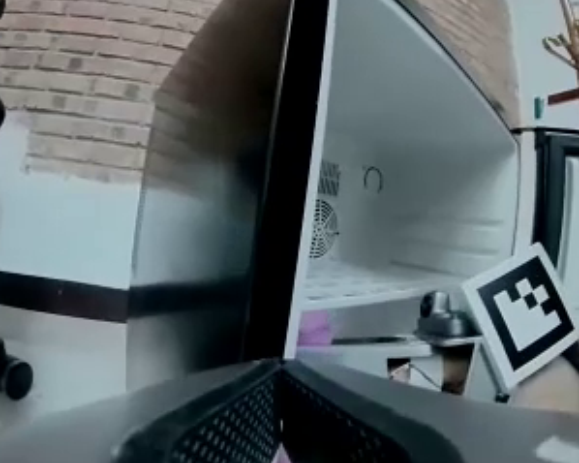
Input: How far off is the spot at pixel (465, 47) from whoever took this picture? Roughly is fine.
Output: 109 centimetres.
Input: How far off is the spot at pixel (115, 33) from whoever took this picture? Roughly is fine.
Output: 65 centimetres.
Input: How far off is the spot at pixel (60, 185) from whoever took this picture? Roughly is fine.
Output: 65 centimetres.
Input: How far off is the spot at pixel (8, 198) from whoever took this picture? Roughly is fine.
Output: 59 centimetres.
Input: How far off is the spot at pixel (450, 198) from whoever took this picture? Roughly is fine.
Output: 42 centimetres.
